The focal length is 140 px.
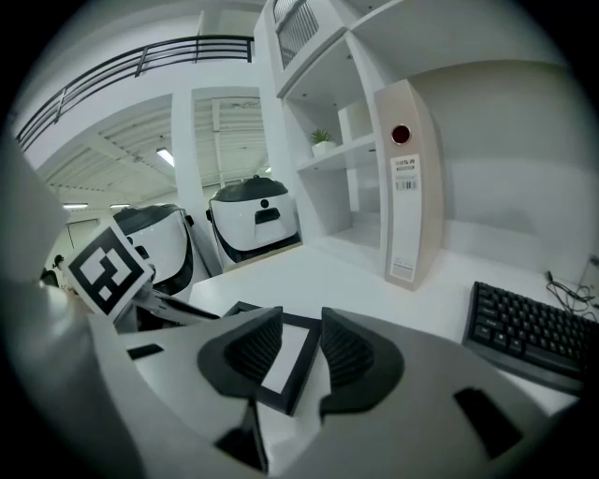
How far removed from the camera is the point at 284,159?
3.615ft

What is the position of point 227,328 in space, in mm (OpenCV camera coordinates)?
(-42, 51, 68)

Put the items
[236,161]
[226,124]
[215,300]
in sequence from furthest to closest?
[236,161] > [226,124] > [215,300]

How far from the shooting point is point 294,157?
0.391m

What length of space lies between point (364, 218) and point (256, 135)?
3439 mm

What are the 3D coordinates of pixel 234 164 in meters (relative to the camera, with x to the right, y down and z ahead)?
(-2.252, -2.522, 4.136)

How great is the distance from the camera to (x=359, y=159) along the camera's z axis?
0.314 meters

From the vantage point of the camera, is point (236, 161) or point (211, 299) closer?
point (211, 299)

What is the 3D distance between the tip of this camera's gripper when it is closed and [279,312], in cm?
1.2

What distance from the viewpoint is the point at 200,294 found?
274mm

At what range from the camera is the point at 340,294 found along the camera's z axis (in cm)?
23.0

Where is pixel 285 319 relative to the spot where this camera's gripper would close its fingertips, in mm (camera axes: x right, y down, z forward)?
(-15, 57, 72)

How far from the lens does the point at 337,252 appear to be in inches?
14.99

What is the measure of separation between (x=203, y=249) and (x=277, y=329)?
147.3cm

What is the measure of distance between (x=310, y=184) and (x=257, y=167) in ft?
17.196

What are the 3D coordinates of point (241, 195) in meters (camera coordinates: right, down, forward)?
(-0.341, -0.249, 0.751)

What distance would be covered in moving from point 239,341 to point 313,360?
10.4 cm

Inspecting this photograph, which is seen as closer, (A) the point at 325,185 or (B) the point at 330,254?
(B) the point at 330,254

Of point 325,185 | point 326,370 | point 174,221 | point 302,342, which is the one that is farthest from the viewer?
point 174,221

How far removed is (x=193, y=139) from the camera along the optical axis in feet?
3.500

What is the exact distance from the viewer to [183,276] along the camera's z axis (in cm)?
65.5

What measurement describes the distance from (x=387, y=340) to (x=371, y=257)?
0.290 metres

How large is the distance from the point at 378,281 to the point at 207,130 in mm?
3358

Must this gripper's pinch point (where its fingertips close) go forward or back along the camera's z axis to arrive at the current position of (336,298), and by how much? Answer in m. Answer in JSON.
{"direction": "forward", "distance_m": 0.114}

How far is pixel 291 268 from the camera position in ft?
1.136

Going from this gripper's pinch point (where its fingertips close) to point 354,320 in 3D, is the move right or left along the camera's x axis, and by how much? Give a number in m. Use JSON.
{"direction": "right", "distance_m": 0.041}

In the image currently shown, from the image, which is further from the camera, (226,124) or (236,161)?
(236,161)
